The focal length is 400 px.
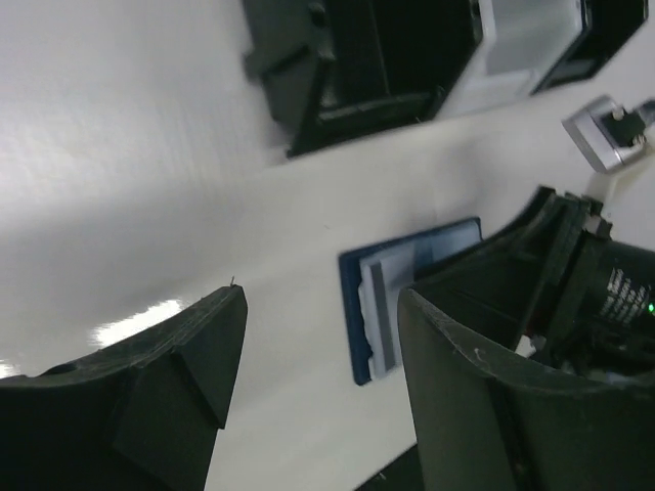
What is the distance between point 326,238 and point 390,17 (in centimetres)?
15.6

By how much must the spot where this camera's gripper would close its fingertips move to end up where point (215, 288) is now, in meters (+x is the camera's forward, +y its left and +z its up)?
(0.089, 0.065, -0.007)

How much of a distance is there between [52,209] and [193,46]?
4.43 inches

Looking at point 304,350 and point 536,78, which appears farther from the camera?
point 536,78

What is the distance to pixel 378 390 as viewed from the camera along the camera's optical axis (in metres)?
0.319

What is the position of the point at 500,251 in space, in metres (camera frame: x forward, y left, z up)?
(0.254, -0.108, -0.001)

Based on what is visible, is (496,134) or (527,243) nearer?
(527,243)

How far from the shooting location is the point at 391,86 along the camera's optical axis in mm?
286

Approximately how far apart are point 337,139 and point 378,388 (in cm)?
19.7

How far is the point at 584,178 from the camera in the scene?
0.472 m

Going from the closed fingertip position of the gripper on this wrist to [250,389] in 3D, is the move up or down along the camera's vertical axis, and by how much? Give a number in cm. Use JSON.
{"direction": "down", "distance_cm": 7.4}

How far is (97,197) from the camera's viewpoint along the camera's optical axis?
20.0 cm

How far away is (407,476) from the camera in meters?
0.345

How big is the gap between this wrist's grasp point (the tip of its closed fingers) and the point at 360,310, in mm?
154

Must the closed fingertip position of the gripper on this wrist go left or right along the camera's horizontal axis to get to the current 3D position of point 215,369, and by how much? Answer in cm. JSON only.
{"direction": "left", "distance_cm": 2.8}

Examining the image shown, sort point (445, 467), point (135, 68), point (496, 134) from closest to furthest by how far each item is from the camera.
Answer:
point (445, 467) → point (135, 68) → point (496, 134)

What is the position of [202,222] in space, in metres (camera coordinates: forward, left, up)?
(0.230, 0.075, 0.016)

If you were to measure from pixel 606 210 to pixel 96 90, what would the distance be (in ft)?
0.928

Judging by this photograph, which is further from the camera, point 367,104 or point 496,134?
point 496,134

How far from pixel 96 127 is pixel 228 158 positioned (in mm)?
68

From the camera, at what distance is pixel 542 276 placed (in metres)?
0.231

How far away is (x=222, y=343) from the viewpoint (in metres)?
0.118

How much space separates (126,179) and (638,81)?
638 millimetres

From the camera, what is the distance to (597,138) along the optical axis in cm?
22.9

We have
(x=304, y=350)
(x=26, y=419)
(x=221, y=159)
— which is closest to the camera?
(x=26, y=419)

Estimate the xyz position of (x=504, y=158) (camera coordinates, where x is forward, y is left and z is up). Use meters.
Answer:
(0.382, -0.165, 0.088)

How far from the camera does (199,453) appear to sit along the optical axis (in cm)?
10.0
